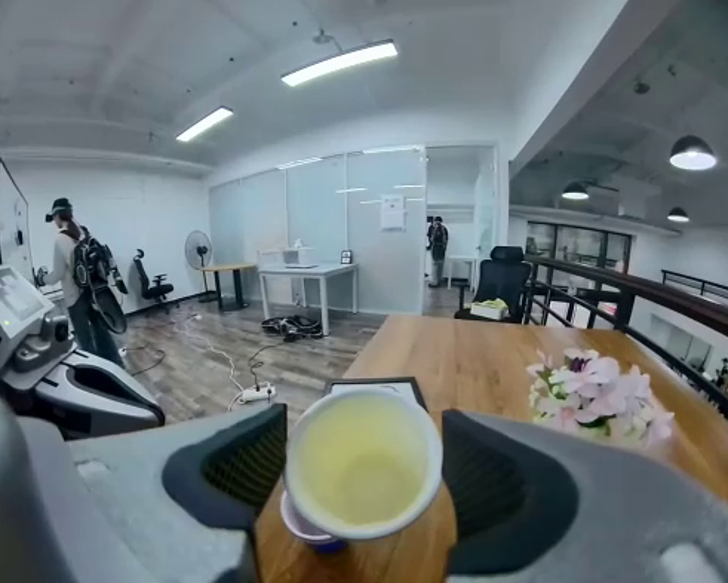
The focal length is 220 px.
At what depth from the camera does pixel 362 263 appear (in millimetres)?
3314

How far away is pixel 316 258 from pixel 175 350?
227.7 centimetres

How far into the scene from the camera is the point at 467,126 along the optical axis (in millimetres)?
2422

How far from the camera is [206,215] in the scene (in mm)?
4270

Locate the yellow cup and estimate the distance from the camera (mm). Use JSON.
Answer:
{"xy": [362, 463], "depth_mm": 91}

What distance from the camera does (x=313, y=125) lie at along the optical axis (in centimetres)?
309.1

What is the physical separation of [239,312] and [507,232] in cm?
414.9

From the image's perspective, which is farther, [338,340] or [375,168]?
[375,168]

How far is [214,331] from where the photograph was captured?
264.6 cm

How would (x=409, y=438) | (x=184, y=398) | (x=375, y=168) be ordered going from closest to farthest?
(x=409, y=438), (x=184, y=398), (x=375, y=168)

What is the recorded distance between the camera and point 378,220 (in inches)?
122.36

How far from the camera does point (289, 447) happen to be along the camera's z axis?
8.7cm

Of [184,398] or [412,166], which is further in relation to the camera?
[412,166]

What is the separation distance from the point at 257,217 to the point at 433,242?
11.439ft

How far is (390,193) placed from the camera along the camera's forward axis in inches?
117.25

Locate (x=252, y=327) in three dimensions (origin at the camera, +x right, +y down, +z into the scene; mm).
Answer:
(-1521, 483, 2848)

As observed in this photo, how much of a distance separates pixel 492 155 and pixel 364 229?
2057 millimetres

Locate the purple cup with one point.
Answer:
(312,531)

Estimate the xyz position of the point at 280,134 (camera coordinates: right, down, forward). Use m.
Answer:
(-1.421, -2.733, 3.304)
